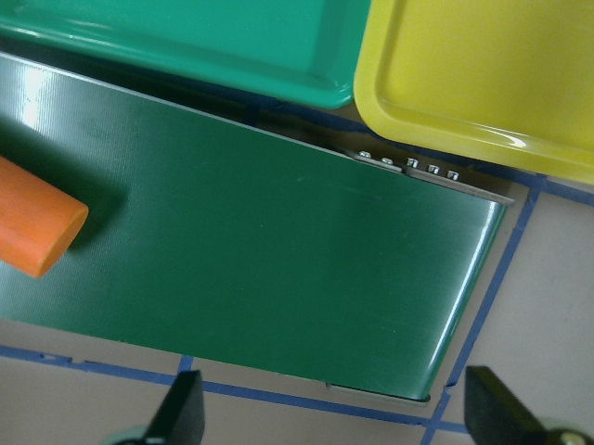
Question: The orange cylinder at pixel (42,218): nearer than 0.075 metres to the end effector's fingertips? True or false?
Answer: false

